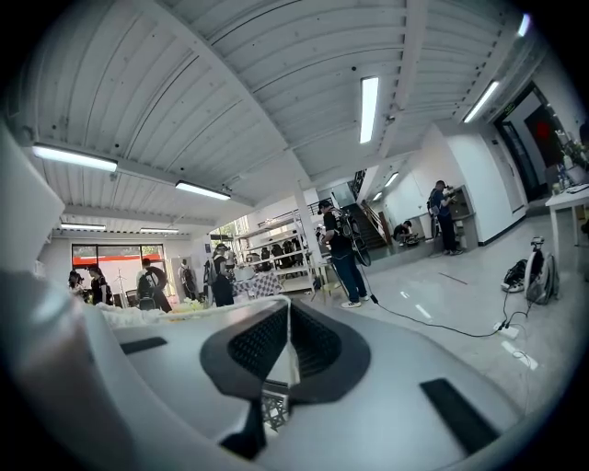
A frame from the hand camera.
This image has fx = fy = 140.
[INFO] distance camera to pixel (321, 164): 315.8 cm
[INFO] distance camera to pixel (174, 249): 419.4 cm
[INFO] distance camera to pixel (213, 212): 406.0 cm
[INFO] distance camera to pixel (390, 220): 520.2 cm
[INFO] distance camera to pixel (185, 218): 374.6 cm
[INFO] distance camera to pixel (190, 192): 270.1 cm
